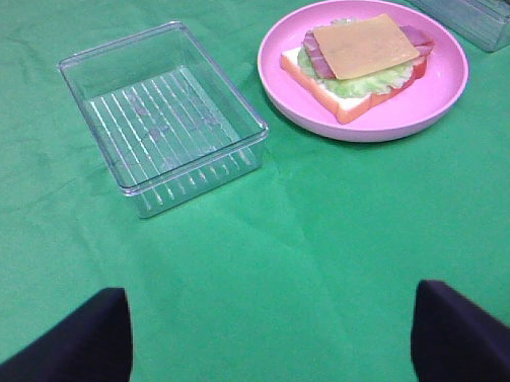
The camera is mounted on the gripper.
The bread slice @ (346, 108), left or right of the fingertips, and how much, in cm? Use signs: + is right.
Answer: 8.0
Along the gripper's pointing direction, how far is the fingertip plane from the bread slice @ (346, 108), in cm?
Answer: 37.2
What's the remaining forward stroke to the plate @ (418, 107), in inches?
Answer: 15.4
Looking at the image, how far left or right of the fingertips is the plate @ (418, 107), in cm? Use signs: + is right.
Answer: 15.4
